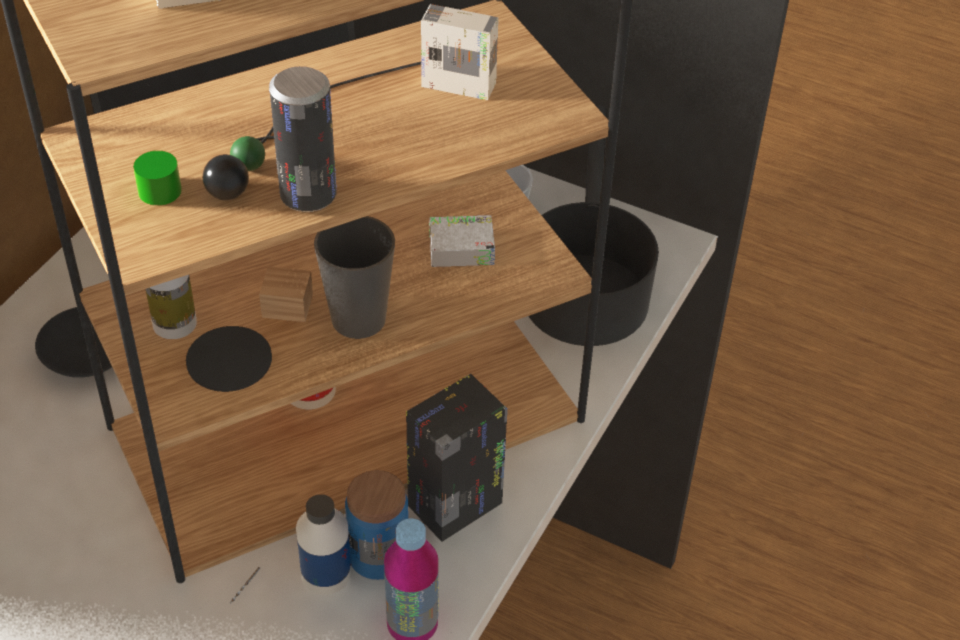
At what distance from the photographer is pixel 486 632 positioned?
2.662m

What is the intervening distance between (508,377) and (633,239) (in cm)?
26.4

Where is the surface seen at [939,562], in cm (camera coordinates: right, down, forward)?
(84.7, 44.7, 278.6)

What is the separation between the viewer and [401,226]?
1.721 m

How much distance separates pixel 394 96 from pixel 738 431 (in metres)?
1.641

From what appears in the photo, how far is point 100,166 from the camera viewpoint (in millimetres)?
1444

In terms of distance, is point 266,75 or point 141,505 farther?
point 141,505

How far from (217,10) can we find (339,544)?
613 millimetres

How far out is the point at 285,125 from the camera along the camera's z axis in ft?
4.363

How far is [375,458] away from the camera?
1774 millimetres

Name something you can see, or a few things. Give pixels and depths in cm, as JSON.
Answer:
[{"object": "jar", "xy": [373, 519], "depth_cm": 158.8}, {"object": "can", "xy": [303, 138], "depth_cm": 133.7}]

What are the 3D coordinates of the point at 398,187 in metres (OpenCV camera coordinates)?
(-0.077, -0.126, 1.433)

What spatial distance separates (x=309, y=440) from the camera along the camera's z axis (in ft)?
5.872

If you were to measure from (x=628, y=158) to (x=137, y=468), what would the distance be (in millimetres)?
833

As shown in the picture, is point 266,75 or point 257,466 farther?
point 257,466

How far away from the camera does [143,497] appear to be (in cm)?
174.1

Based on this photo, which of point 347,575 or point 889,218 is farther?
point 889,218

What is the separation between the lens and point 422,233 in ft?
5.624
